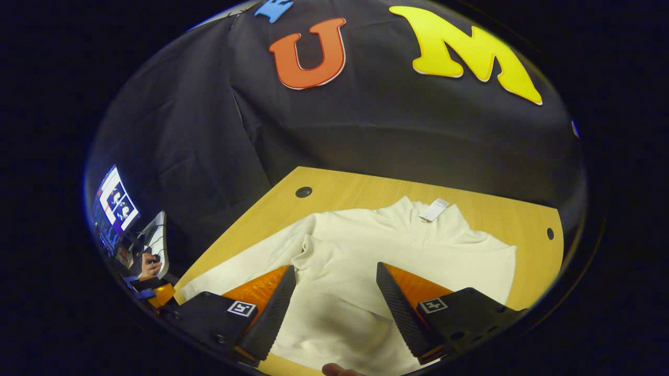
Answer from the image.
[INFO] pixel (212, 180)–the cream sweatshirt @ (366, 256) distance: 763 mm
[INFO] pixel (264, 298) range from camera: 81 mm
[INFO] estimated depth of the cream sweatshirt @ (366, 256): 299 mm
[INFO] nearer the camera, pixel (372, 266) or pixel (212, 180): Pixel (372, 266)
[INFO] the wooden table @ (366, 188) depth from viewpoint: 491 mm
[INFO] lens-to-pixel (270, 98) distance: 508 mm
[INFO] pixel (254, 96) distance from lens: 526 mm
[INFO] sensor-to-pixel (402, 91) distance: 315 mm
